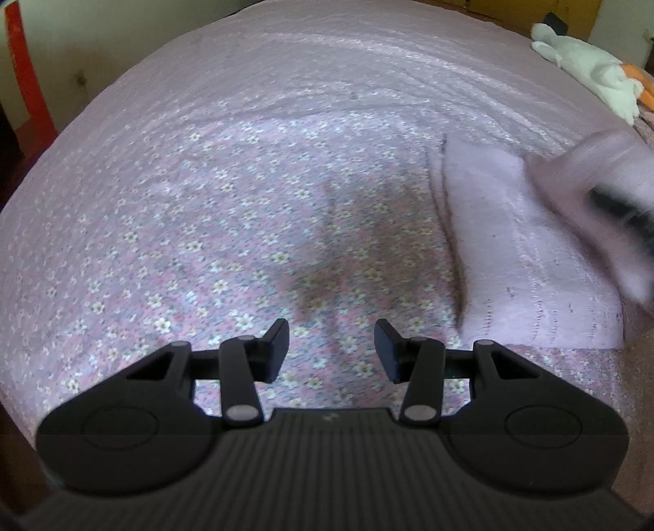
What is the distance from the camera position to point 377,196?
0.269m

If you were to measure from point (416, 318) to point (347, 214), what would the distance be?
104 millimetres

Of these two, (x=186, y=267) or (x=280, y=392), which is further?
(x=186, y=267)

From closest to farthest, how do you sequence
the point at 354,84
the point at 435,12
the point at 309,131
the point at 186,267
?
the point at 186,267, the point at 309,131, the point at 354,84, the point at 435,12

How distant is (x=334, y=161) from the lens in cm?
29.0

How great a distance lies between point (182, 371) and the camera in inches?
2.96

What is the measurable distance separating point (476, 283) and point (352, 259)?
10.1cm

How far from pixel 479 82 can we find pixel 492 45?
1.364ft

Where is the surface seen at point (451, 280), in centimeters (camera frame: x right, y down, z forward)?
(9.3, 2.1, 22.6)

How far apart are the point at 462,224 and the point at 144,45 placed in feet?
6.310

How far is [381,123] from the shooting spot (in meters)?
0.320

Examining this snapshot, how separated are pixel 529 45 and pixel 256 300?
56.25 inches

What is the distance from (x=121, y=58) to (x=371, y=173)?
5.685 feet

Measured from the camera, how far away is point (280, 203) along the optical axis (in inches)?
10.17

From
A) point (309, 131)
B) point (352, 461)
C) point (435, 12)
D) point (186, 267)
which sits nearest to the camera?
point (352, 461)

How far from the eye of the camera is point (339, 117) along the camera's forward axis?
0.317 metres

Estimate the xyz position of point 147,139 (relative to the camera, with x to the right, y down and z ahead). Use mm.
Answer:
(-222, -139, 300)

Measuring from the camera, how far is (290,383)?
0.592ft

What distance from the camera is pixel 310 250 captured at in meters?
0.233

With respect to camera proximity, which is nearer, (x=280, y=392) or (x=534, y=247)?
(x=280, y=392)

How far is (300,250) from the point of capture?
23.3 centimetres

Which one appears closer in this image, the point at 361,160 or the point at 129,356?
the point at 129,356

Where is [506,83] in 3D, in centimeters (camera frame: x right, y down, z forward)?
(35.6, -34.9, 47.2)
